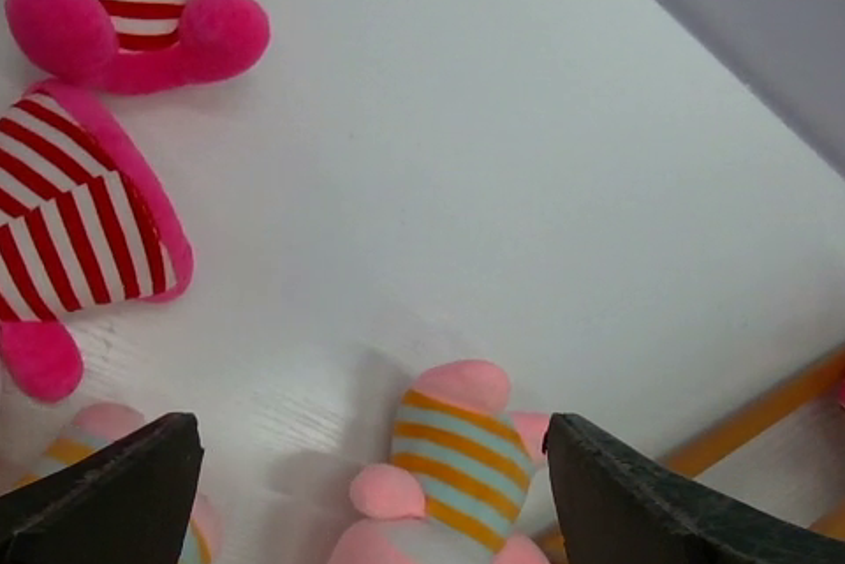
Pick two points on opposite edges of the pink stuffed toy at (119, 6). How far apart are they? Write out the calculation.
True span ≈ 10.1 cm
Opposite edges: (6, 6), (259, 6)
Span in pixels = 259 − 6 = 253 px
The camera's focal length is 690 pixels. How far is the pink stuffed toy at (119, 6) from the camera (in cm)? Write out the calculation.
Distance from the camera = focal length × true span ÷ span in pixels = 690 × 10.1 ÷ 253 = 27.5 cm
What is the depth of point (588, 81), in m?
0.489
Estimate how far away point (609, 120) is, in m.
0.498
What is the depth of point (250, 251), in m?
0.370
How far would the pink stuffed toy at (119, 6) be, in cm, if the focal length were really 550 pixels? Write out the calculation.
Distance from the camera = focal length × true span ÷ span in pixels = 550 × 10.1 ÷ 253 = 22.0 cm
